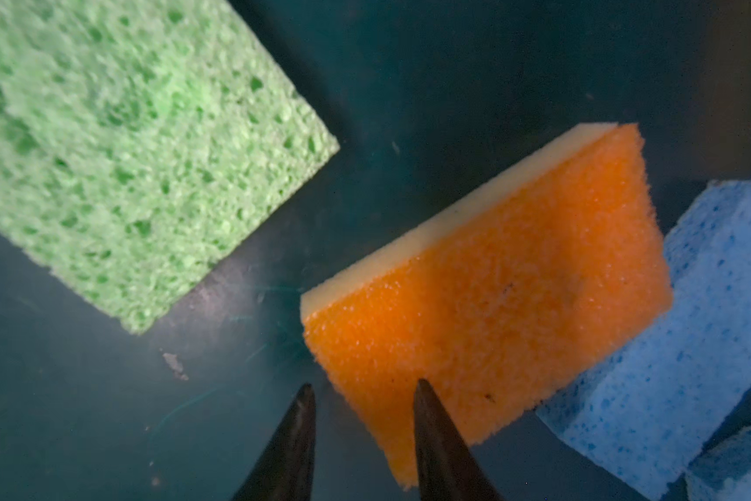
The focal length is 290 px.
1. In a horizontally flipped copy of this photo, which side would the orange sponge located at (495, 297) be on compared with the blue sponge located at (686, 375), left or right?
Right.
2. To slide the orange sponge located at (495, 297) away from the blue sponge located at (686, 375), which way do I push it, right or left, from the camera's view?
Left.
